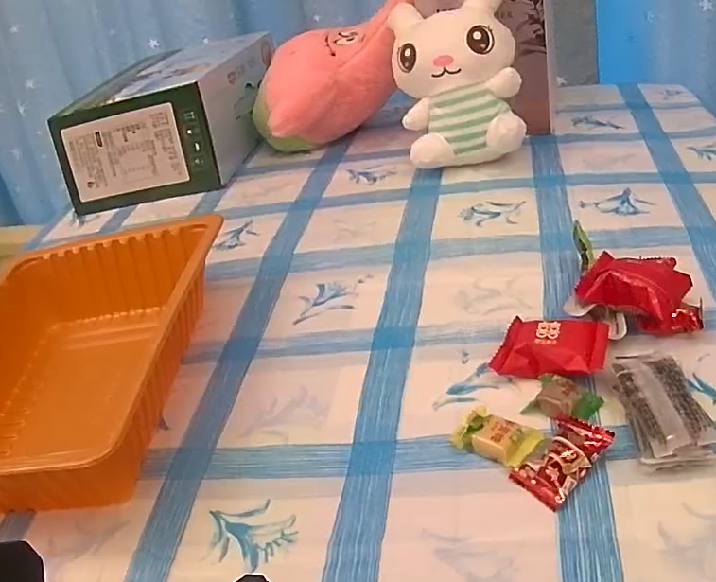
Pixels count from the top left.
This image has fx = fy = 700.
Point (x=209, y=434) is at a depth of 446 mm.
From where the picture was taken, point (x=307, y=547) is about 352 mm away.
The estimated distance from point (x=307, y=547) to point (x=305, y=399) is 121 mm.
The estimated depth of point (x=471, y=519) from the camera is 344 mm.
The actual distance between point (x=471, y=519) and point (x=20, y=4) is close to 1371 mm.
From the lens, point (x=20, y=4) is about 1239 mm away.
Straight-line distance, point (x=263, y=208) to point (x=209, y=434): 316 mm.
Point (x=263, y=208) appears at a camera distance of 711 mm.
